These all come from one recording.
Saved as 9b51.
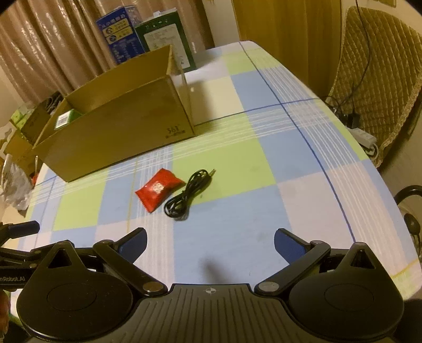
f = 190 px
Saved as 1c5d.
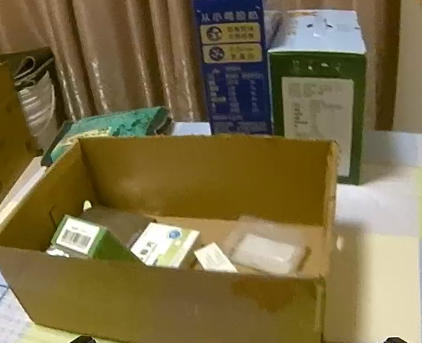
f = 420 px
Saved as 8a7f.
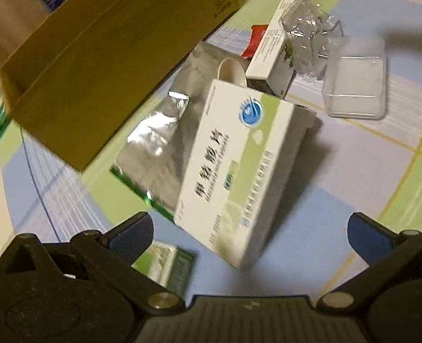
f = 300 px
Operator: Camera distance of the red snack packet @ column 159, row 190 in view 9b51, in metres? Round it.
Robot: Around 0.27 m
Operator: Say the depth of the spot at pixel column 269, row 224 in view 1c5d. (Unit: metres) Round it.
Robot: Around 0.54 m
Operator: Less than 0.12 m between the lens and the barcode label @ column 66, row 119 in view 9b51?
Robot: Nope
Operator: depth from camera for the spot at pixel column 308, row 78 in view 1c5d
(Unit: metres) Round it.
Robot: Around 0.53 m
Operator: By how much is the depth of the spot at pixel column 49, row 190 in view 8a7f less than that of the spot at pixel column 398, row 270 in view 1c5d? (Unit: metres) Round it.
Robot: 0.08 m
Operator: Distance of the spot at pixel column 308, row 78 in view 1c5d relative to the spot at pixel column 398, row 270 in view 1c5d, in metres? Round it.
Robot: Around 0.26 m
